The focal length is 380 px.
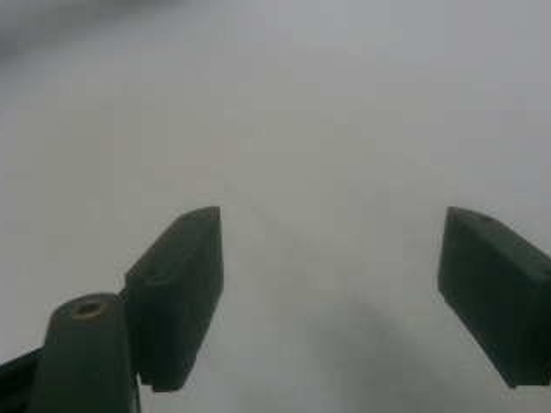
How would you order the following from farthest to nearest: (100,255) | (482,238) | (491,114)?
(491,114), (100,255), (482,238)

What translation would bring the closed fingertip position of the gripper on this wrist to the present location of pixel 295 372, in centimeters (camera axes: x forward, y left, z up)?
(1.4, 0.9, -5.0)

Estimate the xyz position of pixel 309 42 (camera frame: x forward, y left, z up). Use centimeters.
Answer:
(26.6, -2.4, 11.8)

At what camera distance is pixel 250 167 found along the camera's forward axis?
192mm

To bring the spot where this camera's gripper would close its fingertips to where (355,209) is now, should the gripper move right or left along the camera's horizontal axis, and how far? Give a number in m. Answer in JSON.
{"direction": "right", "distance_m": 0.020}

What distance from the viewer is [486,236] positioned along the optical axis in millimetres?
78

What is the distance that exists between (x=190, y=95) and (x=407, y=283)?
175 mm

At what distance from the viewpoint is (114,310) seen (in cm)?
6.6

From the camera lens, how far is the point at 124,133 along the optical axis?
22.3 centimetres

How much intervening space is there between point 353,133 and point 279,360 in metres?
0.122

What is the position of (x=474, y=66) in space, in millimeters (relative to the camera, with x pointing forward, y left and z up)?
(224, -124, 87)

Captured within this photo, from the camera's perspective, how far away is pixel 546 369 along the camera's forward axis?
0.218 ft

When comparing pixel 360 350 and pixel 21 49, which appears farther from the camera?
pixel 21 49

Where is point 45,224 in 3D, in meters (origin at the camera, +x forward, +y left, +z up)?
(0.185, 0.109, -0.009)

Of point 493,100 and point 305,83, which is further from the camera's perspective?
point 305,83

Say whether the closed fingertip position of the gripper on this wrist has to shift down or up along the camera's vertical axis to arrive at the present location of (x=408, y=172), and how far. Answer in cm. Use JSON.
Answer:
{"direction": "up", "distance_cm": 2.3}

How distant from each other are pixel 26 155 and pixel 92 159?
42 mm

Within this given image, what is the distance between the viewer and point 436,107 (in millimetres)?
203

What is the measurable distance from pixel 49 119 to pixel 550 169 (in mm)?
283

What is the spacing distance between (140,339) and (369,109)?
0.180 metres

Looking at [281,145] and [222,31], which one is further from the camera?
[222,31]

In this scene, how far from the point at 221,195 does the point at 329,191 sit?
52 millimetres

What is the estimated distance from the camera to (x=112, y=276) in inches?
6.33

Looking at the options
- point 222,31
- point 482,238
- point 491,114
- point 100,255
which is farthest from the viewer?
point 222,31

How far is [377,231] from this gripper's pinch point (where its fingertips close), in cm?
5.3

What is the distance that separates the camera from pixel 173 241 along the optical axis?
3.22 inches

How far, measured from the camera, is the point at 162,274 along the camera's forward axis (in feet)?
0.226
